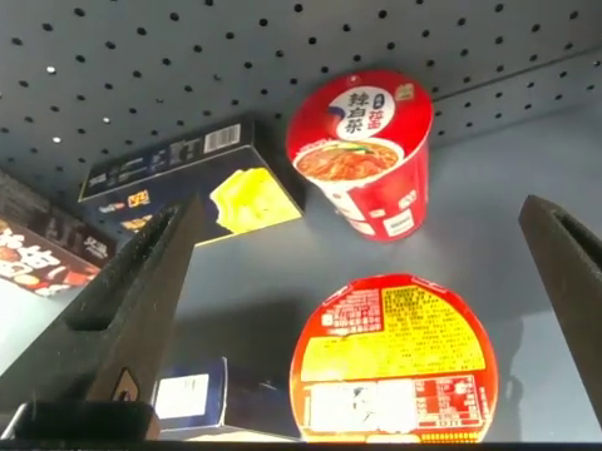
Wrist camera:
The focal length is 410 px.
Q: Which one is more in the foreground, the spot at pixel <294, 148> or the dark blue box at <184, 176>?
Options: the spot at pixel <294, 148> | the dark blue box at <184, 176>
A: the spot at pixel <294, 148>
Q: Which one is more in the foreground, the spot at pixel <68, 181> or the spot at pixel <99, 365>?
Options: the spot at pixel <99, 365> | the spot at pixel <68, 181>
A: the spot at pixel <99, 365>
Q: Which one is more in the foreground, the spot at pixel <369, 330> or the spot at pixel <163, 135>?
Options: the spot at pixel <163, 135> | the spot at pixel <369, 330>
A: the spot at pixel <369, 330>
Q: Tell me the distance from the camera to the spot at pixel <529, 85>.
Options: 31.8cm | 60.2cm | 16.8cm | 8.9cm
A: 31.8cm
Q: Tell me the distance from the viewpoint to the spot at pixel <173, 99>.
Options: 50.7cm | 32.0cm
A: 32.0cm
Q: Any idea how far the dark blue box at <184, 176> is from the spot at pixel <369, 330>?
Options: 20.4cm | 14.4cm
A: 20.4cm
